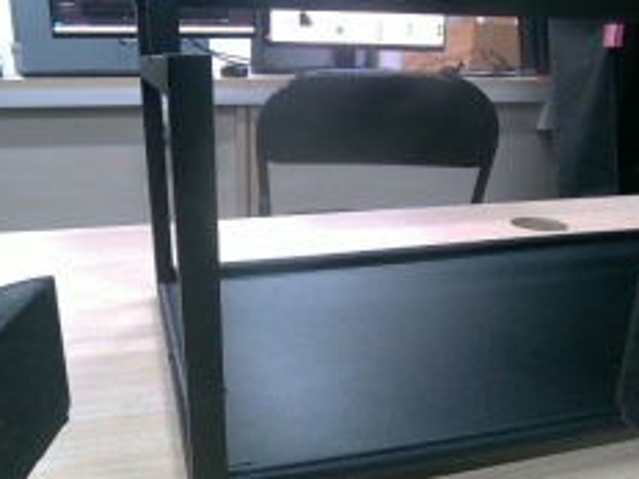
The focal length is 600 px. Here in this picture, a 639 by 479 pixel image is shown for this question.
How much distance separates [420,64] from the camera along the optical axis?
6.964 feet

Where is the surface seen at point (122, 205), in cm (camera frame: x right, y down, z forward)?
(-50.5, -8.8, 151.0)

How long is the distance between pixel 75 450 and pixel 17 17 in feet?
11.08

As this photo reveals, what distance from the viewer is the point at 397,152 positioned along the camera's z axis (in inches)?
44.82

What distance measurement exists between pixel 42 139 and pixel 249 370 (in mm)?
1357

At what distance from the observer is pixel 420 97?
1080mm

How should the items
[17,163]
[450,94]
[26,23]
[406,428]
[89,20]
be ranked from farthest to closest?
[26,23] > [89,20] > [17,163] > [450,94] > [406,428]

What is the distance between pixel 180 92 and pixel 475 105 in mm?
1028

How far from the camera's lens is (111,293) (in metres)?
0.37

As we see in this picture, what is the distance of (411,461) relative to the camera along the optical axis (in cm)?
20.1

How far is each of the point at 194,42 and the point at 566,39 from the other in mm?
1058

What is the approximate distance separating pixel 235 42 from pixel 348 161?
37.80 inches

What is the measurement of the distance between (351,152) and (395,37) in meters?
0.97

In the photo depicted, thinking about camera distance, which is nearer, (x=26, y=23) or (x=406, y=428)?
(x=406, y=428)

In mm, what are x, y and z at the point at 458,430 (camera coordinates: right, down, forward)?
(49, 69, 215)

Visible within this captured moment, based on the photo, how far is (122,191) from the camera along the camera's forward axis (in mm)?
1504

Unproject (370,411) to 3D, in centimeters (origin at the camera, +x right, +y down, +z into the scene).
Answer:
(1.9, 6.5, 22.5)

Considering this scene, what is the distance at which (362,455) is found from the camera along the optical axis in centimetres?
19.9

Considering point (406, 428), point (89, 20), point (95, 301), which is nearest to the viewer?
point (406, 428)

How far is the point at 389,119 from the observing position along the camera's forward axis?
110.6cm

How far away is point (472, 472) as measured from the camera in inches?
8.22

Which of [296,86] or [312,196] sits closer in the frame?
[296,86]

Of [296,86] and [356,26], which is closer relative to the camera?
[296,86]
